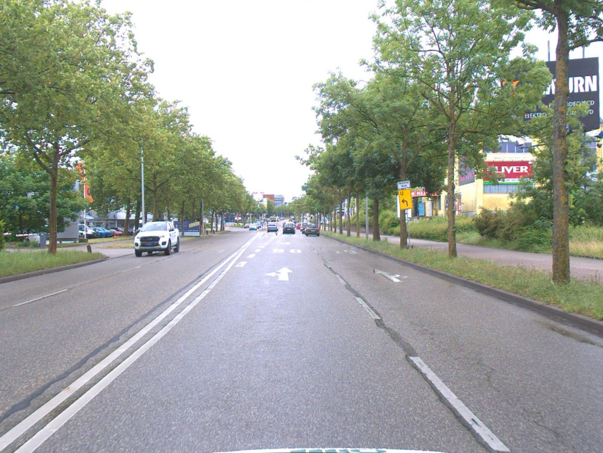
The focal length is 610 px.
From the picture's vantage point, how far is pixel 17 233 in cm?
4276

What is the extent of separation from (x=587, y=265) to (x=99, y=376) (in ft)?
57.3

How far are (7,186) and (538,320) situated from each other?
39.7 meters

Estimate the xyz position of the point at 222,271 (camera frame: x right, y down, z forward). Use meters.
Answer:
(-2.52, 1.39, 19.52)

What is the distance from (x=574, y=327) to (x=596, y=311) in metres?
0.61

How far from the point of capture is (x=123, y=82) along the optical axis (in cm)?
2763

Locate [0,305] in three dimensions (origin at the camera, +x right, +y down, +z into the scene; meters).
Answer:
(-6.37, 1.60, 12.96)

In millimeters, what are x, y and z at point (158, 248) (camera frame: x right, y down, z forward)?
(-7895, 1159, 33611)

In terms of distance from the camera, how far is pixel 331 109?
28.1 metres

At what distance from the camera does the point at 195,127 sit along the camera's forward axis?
6404 centimetres

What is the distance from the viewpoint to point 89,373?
627 cm

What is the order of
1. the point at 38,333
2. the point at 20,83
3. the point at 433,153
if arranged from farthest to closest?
1. the point at 433,153
2. the point at 20,83
3. the point at 38,333

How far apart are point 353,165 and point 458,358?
3276cm

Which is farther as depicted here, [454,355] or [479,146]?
[479,146]

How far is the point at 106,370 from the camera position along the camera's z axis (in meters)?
6.52

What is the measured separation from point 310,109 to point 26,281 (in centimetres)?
1415

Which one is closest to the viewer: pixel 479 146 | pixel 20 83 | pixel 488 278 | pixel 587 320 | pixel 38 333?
pixel 38 333

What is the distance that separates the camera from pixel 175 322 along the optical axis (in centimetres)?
957

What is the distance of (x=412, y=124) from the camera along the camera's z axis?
100 ft

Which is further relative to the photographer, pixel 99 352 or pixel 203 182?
pixel 203 182

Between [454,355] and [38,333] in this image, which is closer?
[454,355]

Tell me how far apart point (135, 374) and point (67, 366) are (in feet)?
2.84

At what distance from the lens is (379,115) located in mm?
27087
